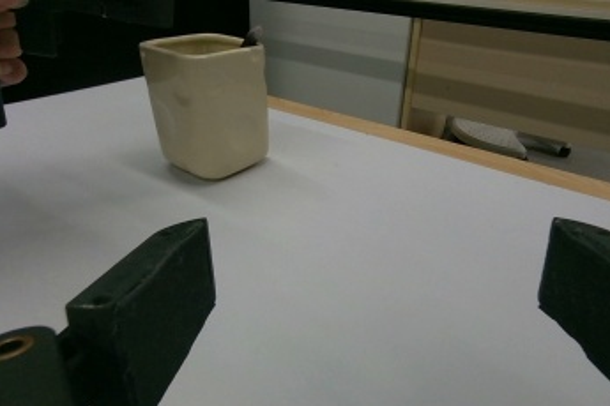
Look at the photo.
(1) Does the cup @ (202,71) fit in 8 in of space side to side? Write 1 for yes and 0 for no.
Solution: 1
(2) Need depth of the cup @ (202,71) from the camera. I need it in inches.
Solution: 11.2
